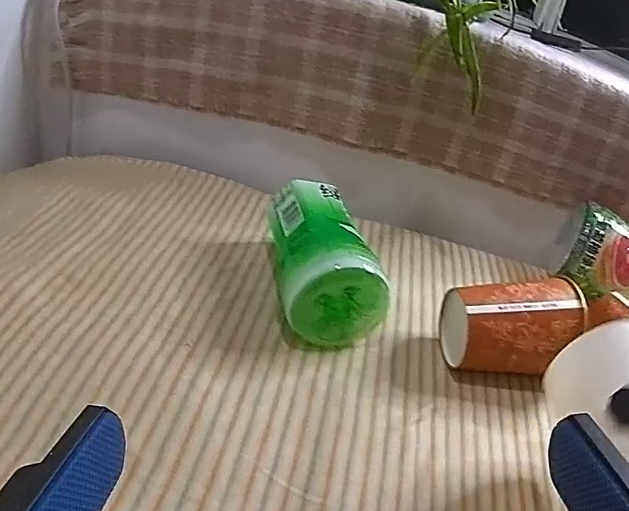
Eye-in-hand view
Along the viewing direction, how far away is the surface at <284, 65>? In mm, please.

Its depth is about 426 mm.

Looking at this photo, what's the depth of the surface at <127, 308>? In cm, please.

Estimated at 30.7 cm.

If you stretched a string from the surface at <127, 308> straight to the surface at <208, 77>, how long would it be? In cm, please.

That's roughly 23.3 cm.

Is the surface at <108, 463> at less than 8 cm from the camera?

no

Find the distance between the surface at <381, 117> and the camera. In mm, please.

I'd estimate 439 mm.

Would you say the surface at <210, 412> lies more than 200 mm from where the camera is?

yes

